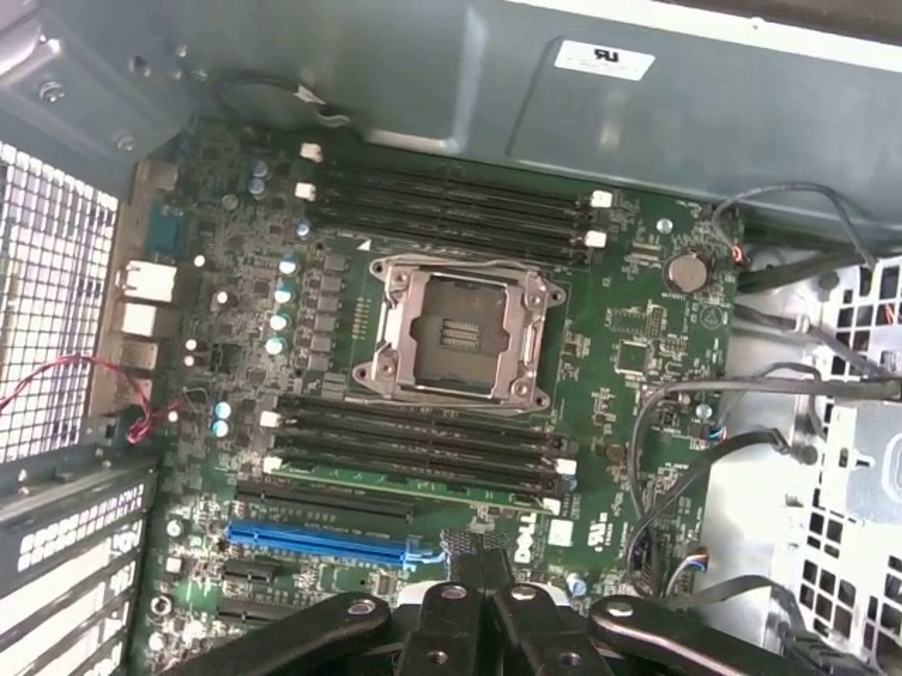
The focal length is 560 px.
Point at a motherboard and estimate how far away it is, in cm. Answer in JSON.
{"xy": [417, 351], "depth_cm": 28.8}
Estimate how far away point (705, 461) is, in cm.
27.8
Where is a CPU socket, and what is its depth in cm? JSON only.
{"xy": [461, 324], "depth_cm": 28.9}
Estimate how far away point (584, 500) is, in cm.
29.2
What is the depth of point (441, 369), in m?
0.288
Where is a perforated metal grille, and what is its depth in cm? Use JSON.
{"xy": [58, 221], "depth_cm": 21.3}
